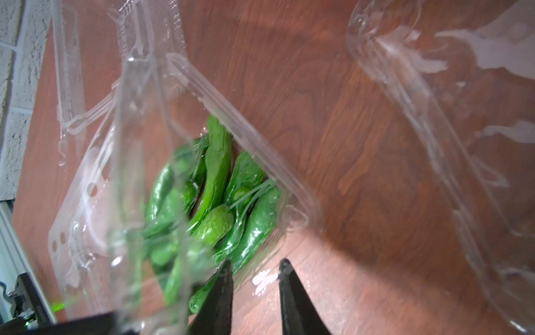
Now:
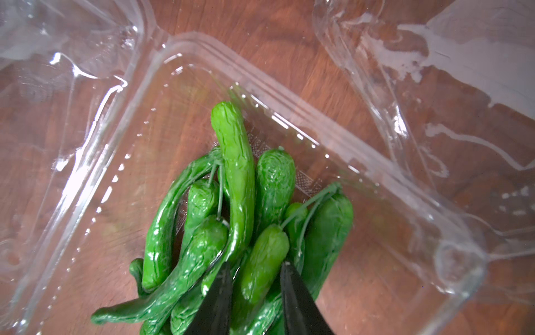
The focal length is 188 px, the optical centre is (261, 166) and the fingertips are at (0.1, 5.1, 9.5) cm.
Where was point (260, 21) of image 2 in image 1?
[299, 44]
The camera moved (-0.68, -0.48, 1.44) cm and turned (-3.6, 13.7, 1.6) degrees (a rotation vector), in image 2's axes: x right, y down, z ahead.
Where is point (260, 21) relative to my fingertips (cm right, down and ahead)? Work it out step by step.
Same point in image 1: (299, 44)
Lens distortion: small
Corrected for the turn = (299, 44) rotated by (3.6, -13.7, -1.6) degrees = (251, 28)
Shift in x = 251 − 260 = -9 px, too small to triangulate
Estimated depth ≈ 11.3 cm
Right of the camera ≈ -0.1 cm
Down from the camera ≈ -8.1 cm
From the fingertips = (right, down, depth) − fingertips = (-0.1, -8.1, 11.3) − (0.1, 5.1, 9.5) = (-0.2, -13.2, 1.8) cm
Between the fingers? no
